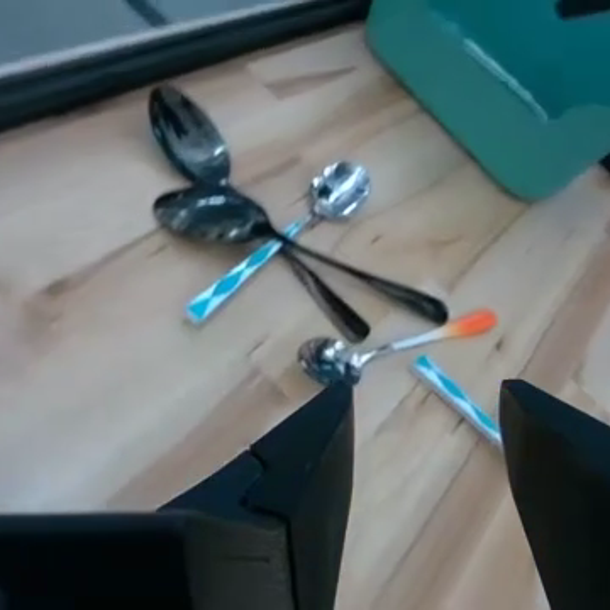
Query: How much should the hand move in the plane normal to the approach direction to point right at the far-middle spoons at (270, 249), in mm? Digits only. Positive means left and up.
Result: (78, -26)
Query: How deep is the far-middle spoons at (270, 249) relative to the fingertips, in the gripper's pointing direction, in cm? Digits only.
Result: 23.7
